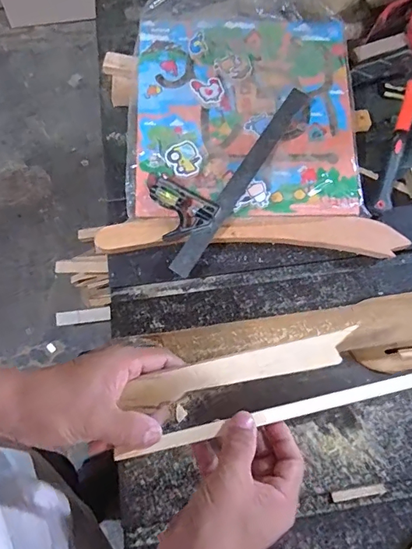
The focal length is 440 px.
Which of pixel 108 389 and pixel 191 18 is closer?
pixel 108 389

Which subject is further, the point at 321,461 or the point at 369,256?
the point at 369,256

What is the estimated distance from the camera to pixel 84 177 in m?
1.578

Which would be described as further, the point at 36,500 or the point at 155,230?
the point at 155,230

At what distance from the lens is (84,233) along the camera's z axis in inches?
57.70

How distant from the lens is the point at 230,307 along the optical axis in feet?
1.833

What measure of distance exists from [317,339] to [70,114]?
1496 millimetres

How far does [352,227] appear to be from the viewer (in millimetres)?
570

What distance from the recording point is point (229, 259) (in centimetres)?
58.0

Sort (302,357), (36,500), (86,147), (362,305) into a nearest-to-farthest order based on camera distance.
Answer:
(302,357)
(36,500)
(362,305)
(86,147)

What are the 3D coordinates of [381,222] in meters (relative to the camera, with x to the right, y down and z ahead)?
(0.232, -0.069, 0.574)

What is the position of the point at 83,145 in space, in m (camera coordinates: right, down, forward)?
(-0.443, -0.468, 1.608)

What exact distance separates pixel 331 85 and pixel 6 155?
1344mm

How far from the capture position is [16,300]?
1470 mm

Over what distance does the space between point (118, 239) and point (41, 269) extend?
39.54 inches

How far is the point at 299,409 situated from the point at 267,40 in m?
0.516

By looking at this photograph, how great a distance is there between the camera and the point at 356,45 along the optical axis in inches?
26.72

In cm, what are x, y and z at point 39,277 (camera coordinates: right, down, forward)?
(-53.9, 0.8, 147.5)

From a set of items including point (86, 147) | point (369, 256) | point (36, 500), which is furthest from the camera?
point (86, 147)

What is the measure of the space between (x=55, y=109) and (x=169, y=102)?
121.4 cm

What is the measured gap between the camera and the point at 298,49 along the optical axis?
2.041 feet

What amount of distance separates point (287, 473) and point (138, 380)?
145 mm

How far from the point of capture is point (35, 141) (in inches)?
63.53
